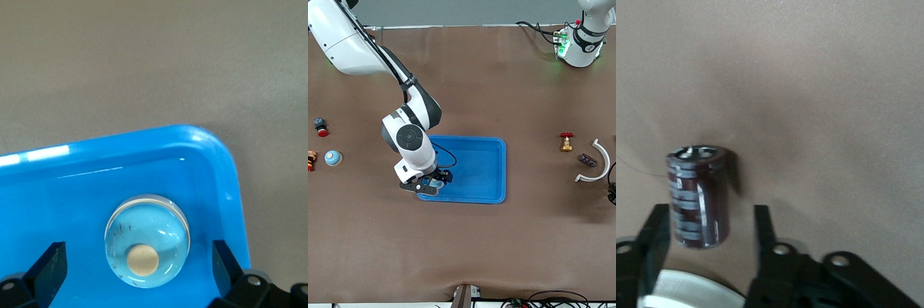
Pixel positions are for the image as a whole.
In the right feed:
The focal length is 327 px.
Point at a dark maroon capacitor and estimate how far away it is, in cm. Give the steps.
Location: (698, 195)
Edge pixels: (670, 197), (727, 196)
Apparent size = sqrt((727 - 670)^2 + (197 - 196)^2) = 57 px
Physical size: about 2.6 cm
Distance = focal length * physical size / apparent size = 327 * 2.6 / 57 = 14.9 cm
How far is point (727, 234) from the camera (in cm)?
15.7
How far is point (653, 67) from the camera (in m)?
0.173
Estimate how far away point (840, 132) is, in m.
0.154
